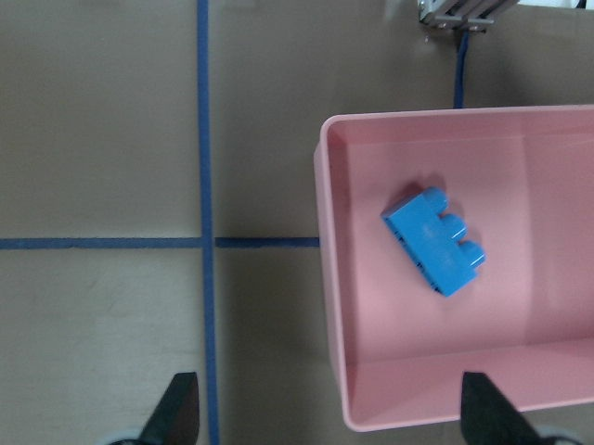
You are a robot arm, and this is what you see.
**Set the gripper width for the light-blue block seen at [430, 236]: how wide is it? Reply in plain English.**
Maybe 5.9 centimetres.

**How long does the light-blue block seen at [430, 236] measure from end to end? Reply in plain English.**
I'd guess 9.6 centimetres.

**So how far away from us is the light-blue block seen at [430, 236] in this picture? Reply in plain English.**
Roughly 39.4 centimetres from the viewpoint.

**Distance, the pink box seen at [512, 167] to the light-blue block seen at [430, 236]? Reply in plain English.**
Around 12.4 centimetres.

**depth of the pink box seen at [512, 167]
Reply in plain English.**
That's 43.3 centimetres.

